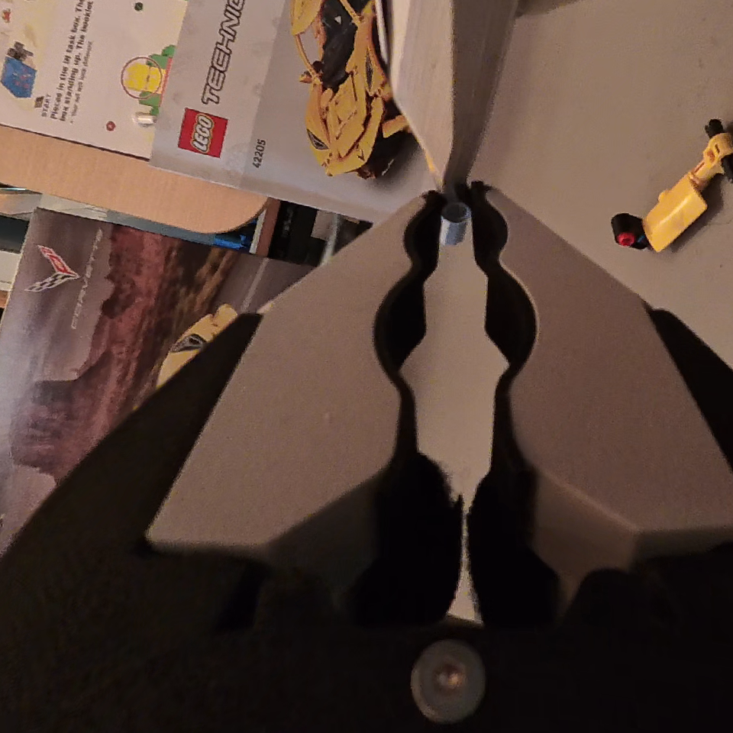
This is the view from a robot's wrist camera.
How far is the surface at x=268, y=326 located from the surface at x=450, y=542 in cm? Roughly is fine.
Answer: 20 cm
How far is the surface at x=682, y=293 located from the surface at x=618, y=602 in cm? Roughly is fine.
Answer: 14 cm
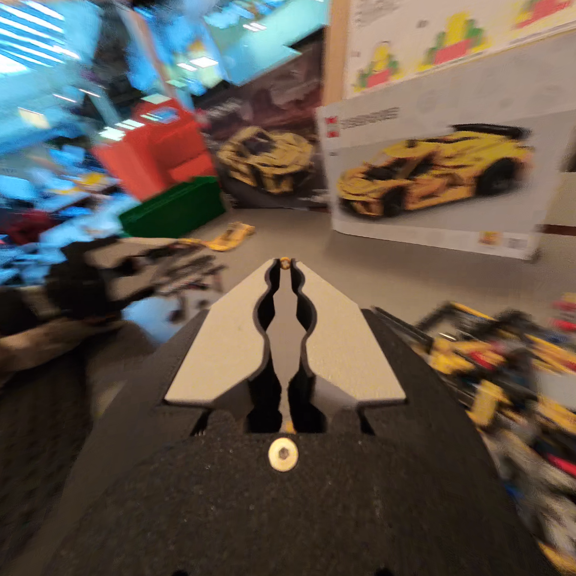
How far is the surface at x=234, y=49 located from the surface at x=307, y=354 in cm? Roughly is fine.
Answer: 629 cm
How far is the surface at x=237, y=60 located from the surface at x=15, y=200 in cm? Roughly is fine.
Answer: 429 cm
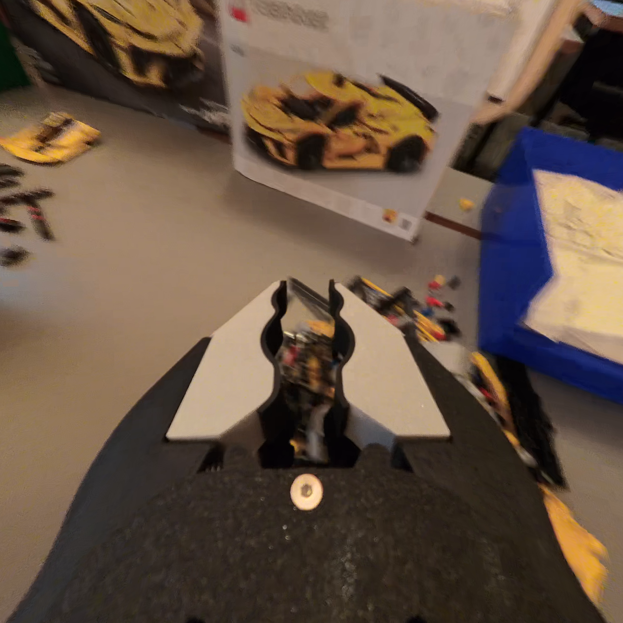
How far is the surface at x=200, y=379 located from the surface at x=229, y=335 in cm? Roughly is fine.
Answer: 2 cm
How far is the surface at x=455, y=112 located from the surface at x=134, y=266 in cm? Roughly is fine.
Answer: 35 cm
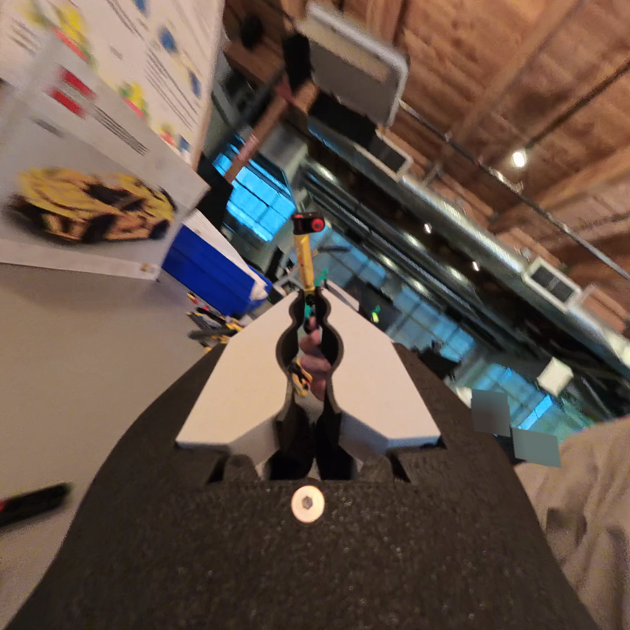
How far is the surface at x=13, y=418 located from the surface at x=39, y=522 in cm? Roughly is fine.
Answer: 6 cm
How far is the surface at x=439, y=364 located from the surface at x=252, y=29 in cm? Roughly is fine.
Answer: 511 cm
